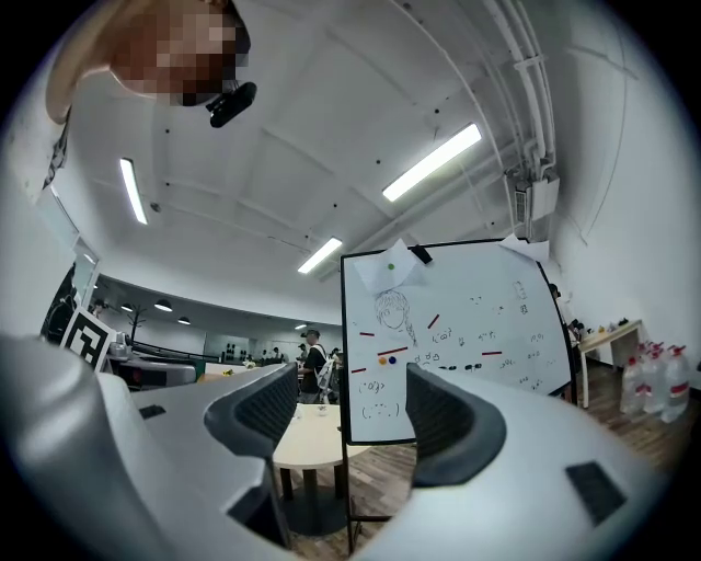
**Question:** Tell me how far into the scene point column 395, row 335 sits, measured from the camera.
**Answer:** 0.671 m.

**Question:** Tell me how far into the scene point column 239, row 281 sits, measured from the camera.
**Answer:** 3.512 m.

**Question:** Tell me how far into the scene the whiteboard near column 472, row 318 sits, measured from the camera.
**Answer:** 0.635 m.

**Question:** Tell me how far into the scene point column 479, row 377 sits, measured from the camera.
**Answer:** 0.522 m.

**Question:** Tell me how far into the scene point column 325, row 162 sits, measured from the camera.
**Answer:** 2.100 m.

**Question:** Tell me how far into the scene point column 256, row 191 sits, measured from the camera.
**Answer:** 2.446 m.

